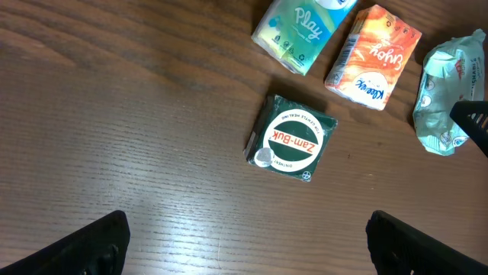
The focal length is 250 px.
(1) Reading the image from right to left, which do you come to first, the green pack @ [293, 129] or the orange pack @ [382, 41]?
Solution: The orange pack.
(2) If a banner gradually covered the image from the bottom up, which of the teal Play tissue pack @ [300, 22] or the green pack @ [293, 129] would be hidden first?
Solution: The green pack.
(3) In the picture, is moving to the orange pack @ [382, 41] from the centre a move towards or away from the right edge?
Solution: Towards.
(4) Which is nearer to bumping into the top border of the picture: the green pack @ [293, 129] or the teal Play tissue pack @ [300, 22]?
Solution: The teal Play tissue pack.
